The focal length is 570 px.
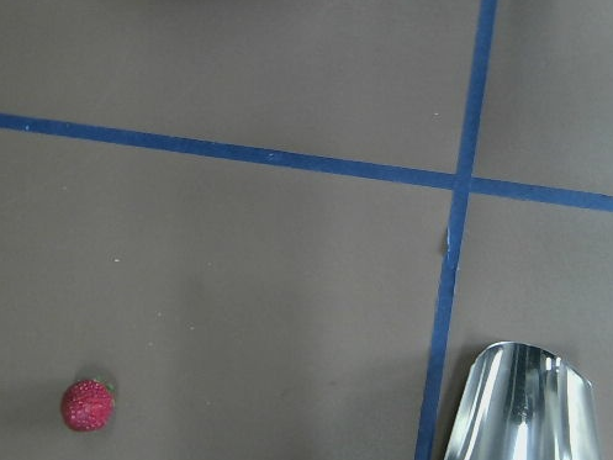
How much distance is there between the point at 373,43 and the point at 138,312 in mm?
231

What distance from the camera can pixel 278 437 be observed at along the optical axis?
14.57 inches

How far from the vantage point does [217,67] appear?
37.0 centimetres

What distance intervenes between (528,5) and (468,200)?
12.8cm

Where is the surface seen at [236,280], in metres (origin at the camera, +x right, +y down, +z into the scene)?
(-0.046, 0.033, 0.371)

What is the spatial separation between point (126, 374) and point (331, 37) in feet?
0.84

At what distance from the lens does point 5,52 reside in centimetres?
38.2

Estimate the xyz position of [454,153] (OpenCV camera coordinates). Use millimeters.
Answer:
(93, -48, 358)

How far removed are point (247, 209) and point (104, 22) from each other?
15.6 cm

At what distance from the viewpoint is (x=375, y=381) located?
36.4 centimetres

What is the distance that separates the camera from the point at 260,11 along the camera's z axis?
36.7 cm

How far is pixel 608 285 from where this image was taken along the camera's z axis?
13.82 inches

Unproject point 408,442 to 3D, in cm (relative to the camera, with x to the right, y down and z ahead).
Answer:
(6.5, 13.5, 36.3)

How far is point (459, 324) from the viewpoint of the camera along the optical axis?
35.9 cm

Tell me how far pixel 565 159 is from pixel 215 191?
0.729ft

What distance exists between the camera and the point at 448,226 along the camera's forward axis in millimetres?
359

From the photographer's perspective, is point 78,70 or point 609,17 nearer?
point 609,17

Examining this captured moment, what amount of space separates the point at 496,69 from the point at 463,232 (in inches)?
4.11

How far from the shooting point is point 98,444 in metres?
0.38
